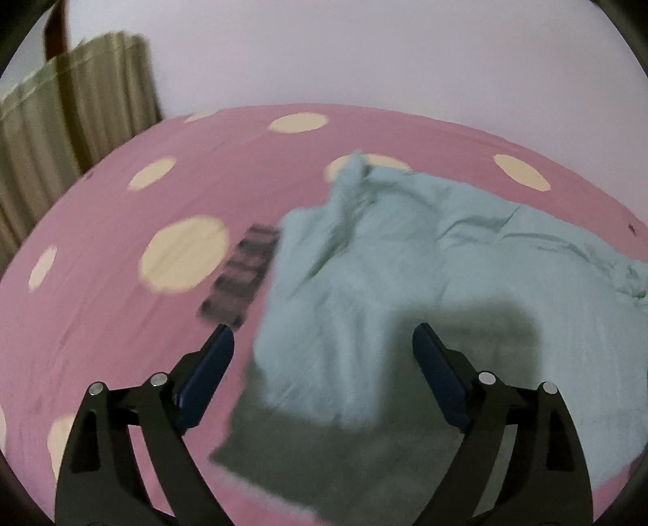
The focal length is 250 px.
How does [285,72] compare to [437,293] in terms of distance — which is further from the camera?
[285,72]

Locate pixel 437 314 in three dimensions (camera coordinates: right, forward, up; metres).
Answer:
(0.071, 0.141, -0.032)

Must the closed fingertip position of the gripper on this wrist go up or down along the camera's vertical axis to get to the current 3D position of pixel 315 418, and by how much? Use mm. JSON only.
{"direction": "down", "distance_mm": 47}

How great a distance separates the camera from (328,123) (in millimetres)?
394

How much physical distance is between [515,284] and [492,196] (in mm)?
90

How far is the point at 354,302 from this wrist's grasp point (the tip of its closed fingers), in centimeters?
2.8

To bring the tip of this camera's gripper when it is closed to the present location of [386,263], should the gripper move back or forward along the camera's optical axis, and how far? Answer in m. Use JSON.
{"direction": "forward", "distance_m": 0.033}

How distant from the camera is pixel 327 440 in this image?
0.104 metres

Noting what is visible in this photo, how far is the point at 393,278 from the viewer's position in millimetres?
156

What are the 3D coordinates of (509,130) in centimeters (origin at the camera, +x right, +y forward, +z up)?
(39.1, 35.8, 27.5)

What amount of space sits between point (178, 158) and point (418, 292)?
1.458 feet

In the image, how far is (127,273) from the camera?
0.680 feet

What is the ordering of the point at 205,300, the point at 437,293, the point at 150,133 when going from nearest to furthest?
the point at 437,293
the point at 205,300
the point at 150,133

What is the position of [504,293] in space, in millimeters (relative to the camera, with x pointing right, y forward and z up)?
(133, 146, -22)

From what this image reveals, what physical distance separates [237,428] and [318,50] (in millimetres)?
636

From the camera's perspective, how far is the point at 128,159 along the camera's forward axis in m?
0.446

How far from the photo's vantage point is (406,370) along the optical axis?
0.122 metres

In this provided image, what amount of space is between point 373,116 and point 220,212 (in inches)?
13.52

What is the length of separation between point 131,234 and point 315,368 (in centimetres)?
28.1

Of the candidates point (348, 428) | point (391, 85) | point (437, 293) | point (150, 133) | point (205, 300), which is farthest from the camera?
point (150, 133)

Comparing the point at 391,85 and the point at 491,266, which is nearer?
the point at 491,266

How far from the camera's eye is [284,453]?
0.102m

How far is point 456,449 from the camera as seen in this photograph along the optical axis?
0.090 metres

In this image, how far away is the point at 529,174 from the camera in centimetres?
28.2

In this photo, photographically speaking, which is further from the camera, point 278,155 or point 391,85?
point 391,85

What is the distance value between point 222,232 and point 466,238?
22.3 cm

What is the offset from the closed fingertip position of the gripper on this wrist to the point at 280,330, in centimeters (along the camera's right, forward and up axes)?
(-2.4, 0.8, -0.4)
